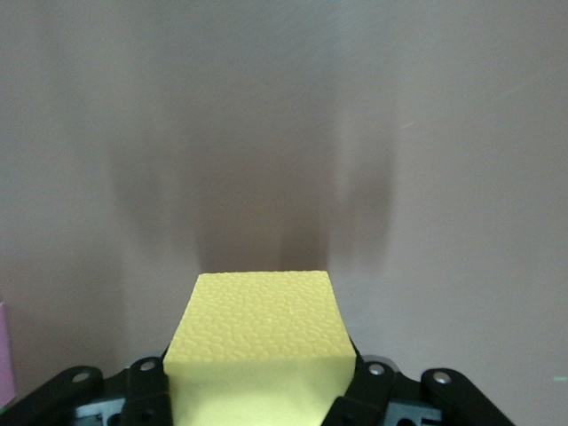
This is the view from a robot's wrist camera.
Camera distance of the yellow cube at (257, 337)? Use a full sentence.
The yellow cube at (257, 337) appears at a camera distance of 0.115 metres.
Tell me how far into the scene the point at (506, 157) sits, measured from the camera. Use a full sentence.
From the viewpoint of this photo, the point at (506, 157) is 0.171 metres away.
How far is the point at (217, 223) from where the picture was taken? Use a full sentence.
In this image, the depth of the point at (217, 223) is roughly 0.185 metres.
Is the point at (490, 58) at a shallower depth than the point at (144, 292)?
Yes.
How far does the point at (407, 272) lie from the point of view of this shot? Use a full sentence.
The distance between the camera and the point at (407, 272) comes out to 0.186 metres.
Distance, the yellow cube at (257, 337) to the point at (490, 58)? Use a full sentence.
In the real scene, the yellow cube at (257, 337) and the point at (490, 58) are separated by 0.165 metres, point to point.
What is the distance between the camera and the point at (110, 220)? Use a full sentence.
From where the picture was taken, the point at (110, 220) is about 0.188 metres away.
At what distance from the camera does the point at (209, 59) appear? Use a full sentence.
The distance from the camera to the point at (209, 59) is 0.168 metres.
